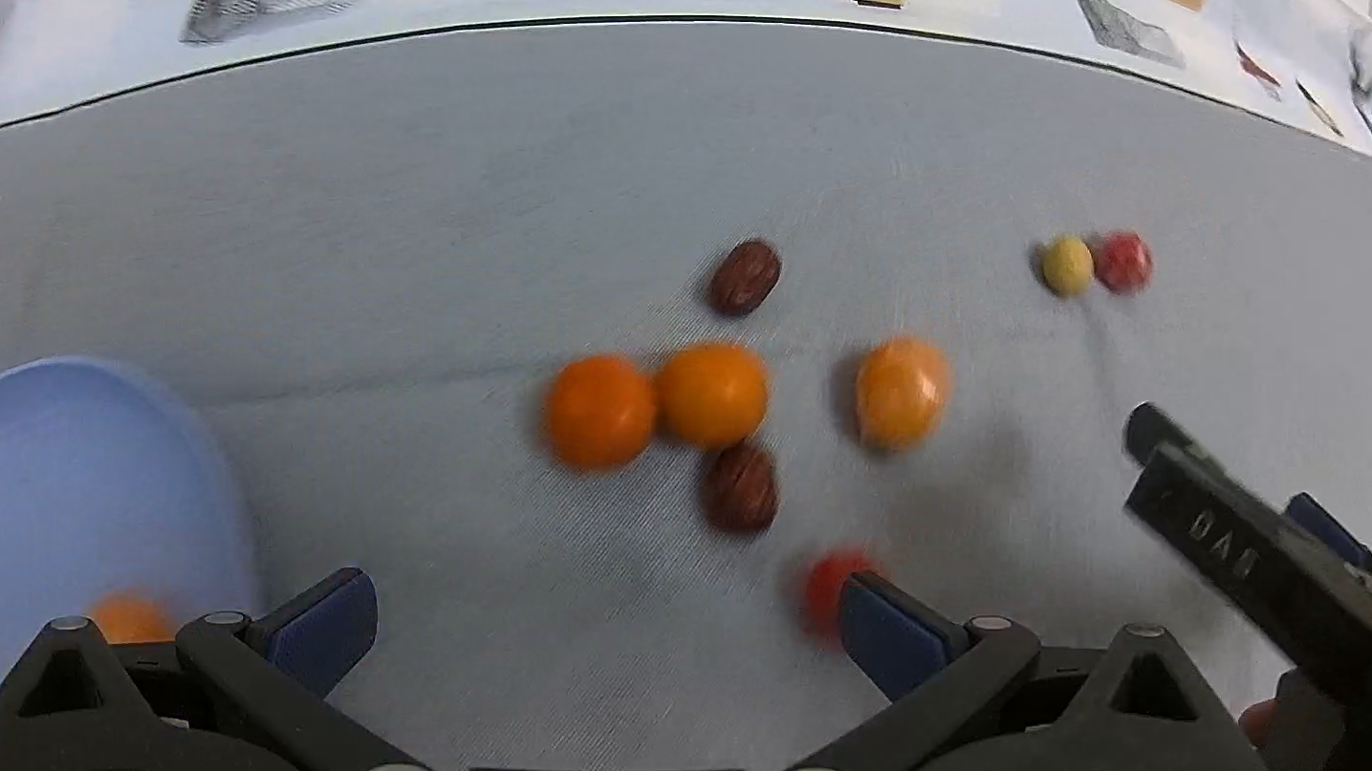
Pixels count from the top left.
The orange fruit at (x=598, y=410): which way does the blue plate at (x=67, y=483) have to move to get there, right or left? Right.
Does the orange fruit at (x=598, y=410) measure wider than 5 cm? No.
